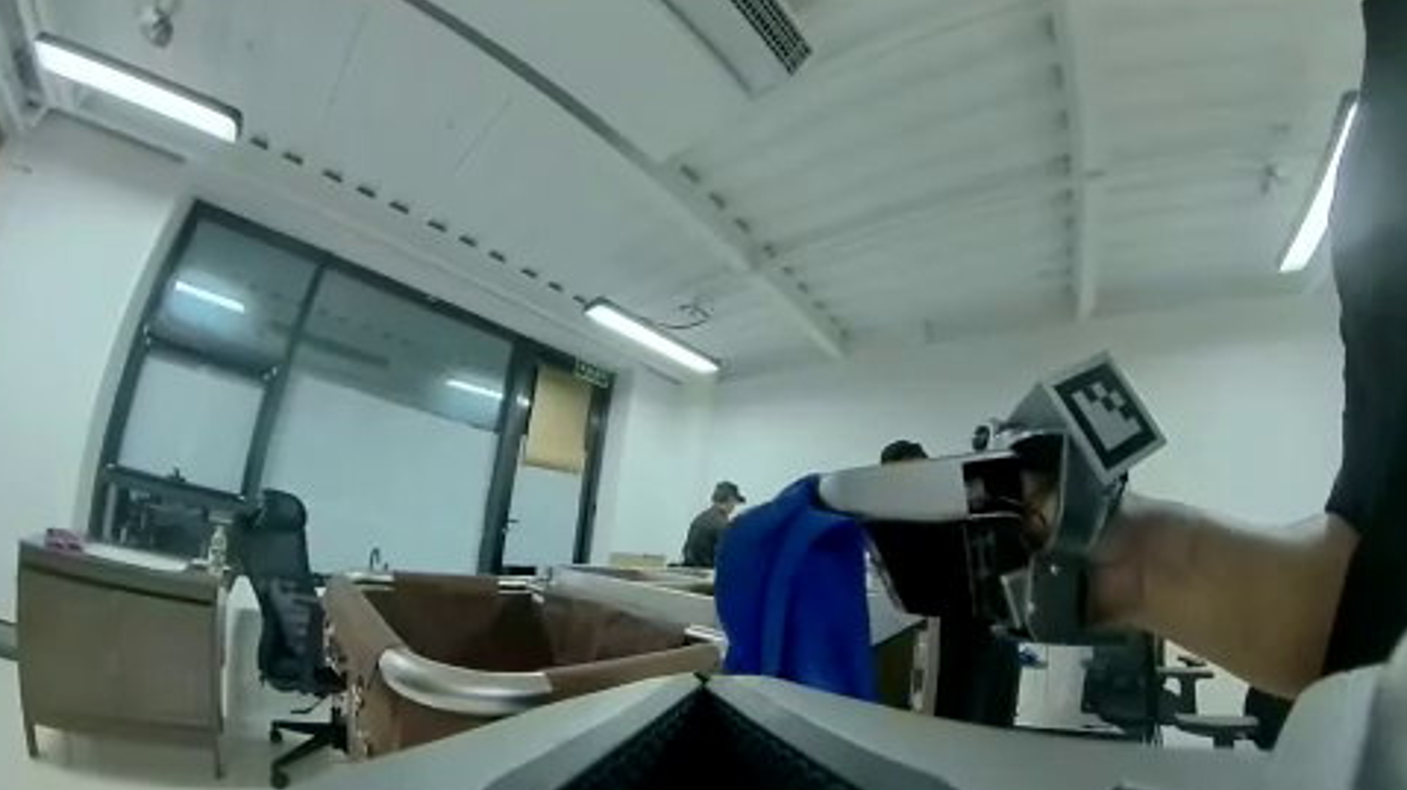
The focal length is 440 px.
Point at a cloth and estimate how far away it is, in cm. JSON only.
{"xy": [788, 585], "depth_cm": 19.5}
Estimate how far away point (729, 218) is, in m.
2.476
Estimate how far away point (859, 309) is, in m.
3.405
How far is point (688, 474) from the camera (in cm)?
447.4
